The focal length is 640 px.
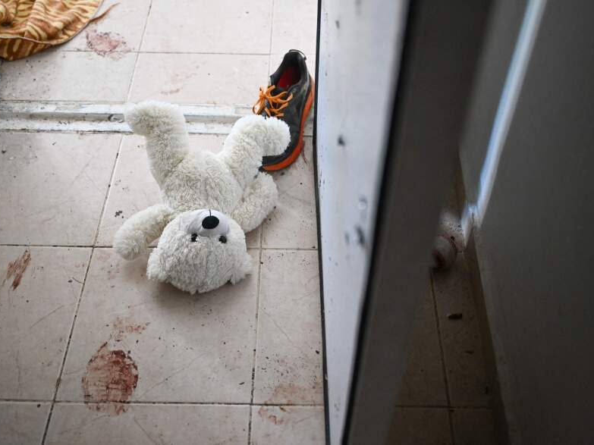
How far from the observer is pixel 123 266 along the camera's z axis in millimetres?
1481

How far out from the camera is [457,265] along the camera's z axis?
146 centimetres

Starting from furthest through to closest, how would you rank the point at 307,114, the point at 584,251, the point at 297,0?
the point at 297,0, the point at 307,114, the point at 584,251

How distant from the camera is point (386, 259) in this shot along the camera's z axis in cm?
52

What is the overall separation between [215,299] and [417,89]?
1070 mm

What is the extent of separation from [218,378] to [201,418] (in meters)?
0.09

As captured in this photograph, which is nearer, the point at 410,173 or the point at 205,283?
the point at 410,173

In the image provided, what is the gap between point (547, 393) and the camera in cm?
104

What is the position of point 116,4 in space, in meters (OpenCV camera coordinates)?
(-0.60, -0.72, 2.13)

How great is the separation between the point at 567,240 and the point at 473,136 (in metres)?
0.56

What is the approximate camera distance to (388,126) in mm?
460

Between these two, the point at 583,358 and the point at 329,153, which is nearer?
the point at 583,358

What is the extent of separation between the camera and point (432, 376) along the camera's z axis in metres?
1.29

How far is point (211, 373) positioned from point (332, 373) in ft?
1.07

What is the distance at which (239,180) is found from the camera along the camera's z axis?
4.89 feet

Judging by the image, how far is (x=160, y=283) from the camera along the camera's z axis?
1448 mm

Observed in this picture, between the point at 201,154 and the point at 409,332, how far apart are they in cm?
96

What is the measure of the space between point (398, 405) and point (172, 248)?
570 mm

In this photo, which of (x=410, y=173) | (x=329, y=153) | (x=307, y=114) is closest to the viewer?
(x=410, y=173)

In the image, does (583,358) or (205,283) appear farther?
(205,283)

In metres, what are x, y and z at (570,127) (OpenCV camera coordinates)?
(0.42, -0.14, 0.96)

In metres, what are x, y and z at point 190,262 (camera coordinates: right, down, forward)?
(-0.23, 0.09, 1.35)

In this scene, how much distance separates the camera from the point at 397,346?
0.61 meters
